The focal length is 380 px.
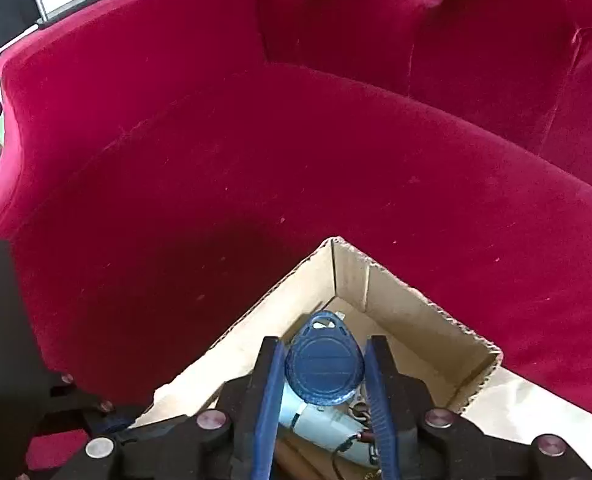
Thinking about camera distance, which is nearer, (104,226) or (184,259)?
(184,259)

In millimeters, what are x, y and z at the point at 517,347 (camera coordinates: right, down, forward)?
(150, 74, 218)

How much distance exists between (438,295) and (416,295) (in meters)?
0.075

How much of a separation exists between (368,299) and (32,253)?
0.365 metres

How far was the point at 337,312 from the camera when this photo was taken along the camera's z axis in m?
0.254

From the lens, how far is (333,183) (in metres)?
0.342

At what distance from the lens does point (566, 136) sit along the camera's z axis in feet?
1.014

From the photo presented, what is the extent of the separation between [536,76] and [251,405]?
391 millimetres

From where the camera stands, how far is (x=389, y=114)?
406 mm

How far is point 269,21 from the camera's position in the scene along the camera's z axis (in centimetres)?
51.6

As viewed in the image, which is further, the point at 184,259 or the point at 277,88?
the point at 277,88

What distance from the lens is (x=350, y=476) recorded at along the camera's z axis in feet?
0.608

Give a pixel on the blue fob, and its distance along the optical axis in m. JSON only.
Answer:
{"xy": [323, 368], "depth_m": 0.116}

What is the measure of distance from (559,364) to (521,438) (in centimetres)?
6.1

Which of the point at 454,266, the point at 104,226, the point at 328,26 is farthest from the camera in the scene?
the point at 328,26

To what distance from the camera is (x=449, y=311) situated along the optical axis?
245 millimetres

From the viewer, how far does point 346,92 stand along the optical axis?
447mm

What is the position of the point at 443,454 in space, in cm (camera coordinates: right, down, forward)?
(3.1, 4.6, 6.6)
